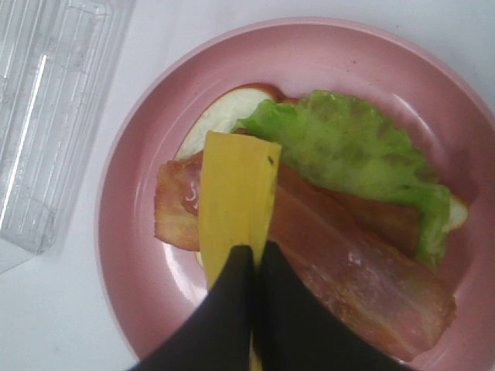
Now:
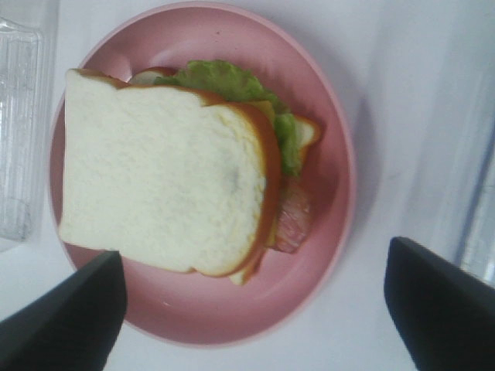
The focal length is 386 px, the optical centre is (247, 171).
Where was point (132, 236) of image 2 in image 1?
hidden
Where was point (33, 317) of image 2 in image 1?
on the gripper
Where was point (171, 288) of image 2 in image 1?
hidden
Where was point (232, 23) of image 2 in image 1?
[379, 53]
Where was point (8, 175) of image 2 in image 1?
[34, 169]
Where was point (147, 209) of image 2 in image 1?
hidden
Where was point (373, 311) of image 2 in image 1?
out of view
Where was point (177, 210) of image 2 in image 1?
hidden
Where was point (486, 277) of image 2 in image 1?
out of view
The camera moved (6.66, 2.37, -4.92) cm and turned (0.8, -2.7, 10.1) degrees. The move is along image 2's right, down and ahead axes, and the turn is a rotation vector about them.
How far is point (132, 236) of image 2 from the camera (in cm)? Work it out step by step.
Match in image 1: hidden, so can't triangulate
Depth by eye ≈ 22.0 cm
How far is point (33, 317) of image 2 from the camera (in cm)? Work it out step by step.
Match in image 1: it moves with the camera, so can't triangulate
Depth by eye ≈ 8.1 cm
